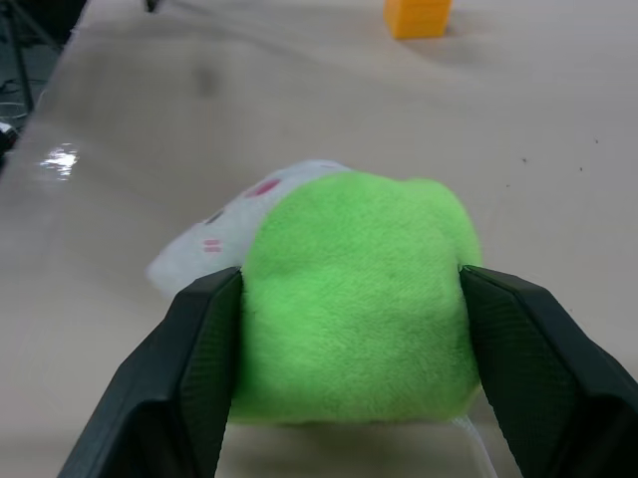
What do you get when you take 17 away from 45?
Taking 17 away from 45 leaves 28.
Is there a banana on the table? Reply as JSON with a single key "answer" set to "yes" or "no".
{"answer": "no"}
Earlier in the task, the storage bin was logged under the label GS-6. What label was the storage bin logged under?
The storage bin was logged under the label GS-6.
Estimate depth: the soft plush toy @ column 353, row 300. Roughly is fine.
8cm
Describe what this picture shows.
Two dark gripper fingers are on either side of a soft green and white toy on a pale surface, with part of an orange-yellow block at the top.
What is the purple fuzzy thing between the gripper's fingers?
It's bright green, not purple; it looks like a soft toy.
